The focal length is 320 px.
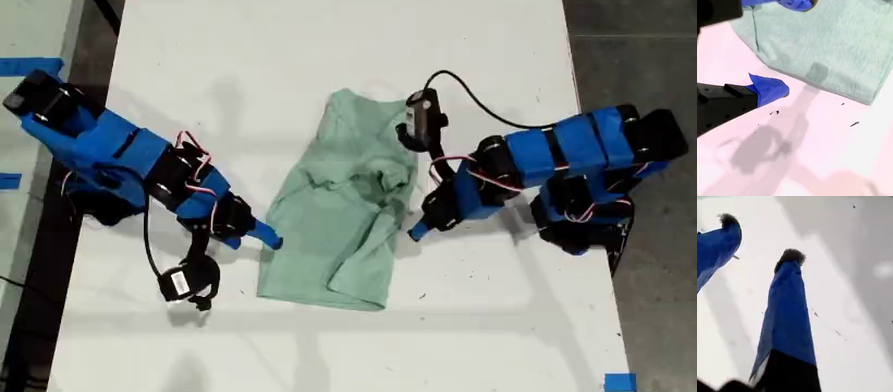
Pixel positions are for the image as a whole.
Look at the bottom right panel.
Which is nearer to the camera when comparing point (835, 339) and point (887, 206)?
point (887, 206)

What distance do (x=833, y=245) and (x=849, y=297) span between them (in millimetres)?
34

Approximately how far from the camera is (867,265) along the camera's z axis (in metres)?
0.186

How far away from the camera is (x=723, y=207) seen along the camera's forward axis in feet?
0.687

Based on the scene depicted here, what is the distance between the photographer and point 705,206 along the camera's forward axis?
21.5 cm

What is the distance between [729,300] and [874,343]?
112 mm

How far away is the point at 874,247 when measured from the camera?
0.586ft

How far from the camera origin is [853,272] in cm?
19.2

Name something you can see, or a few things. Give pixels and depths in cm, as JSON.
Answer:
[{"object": "white table", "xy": [862, 320], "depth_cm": 20.6}]

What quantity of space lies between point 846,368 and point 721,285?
11.1cm

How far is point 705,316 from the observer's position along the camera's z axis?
274 mm

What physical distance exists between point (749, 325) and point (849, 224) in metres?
0.119

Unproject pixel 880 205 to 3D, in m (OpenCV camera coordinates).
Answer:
(0.043, -0.045, 0.166)

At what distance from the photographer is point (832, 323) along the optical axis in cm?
21.8

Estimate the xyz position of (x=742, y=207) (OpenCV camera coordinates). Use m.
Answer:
(-0.034, -0.056, 0.203)

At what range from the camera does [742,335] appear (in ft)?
0.871
